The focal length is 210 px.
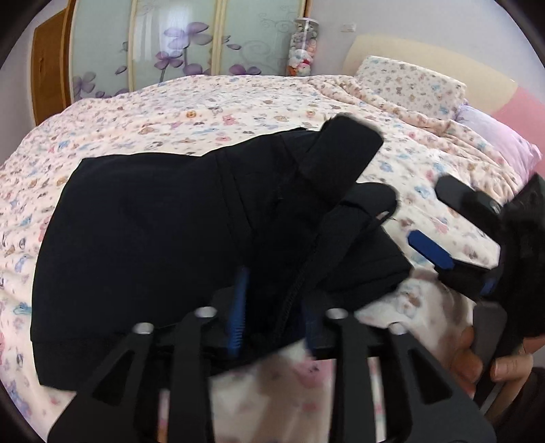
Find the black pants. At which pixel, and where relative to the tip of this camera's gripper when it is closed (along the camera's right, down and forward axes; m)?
(163, 232), offset (-0.078, -0.028, 0.006)

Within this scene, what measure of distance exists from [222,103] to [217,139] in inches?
12.30

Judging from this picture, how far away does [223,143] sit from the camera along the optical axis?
323mm

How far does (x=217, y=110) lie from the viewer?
434 millimetres

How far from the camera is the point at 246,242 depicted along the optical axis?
0.461 ft

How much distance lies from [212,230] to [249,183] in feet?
0.17

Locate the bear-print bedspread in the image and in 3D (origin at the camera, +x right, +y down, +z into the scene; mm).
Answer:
[211, 102], at (-194, -386, 569)

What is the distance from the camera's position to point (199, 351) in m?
0.05

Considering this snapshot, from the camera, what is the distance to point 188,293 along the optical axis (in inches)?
4.60

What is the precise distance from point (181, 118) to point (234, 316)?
0.47 m

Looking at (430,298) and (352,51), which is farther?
(352,51)

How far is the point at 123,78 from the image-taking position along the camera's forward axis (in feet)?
4.06

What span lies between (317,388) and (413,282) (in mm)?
132

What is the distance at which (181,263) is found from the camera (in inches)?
4.99

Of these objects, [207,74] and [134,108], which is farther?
[207,74]

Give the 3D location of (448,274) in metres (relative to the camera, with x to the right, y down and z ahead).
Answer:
(0.168, 0.049, 0.142)

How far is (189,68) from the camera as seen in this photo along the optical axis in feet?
4.85

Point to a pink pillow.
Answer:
[503,143]

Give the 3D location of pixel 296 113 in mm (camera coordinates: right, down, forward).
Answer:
(60, -276, 475)

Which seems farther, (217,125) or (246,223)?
(217,125)
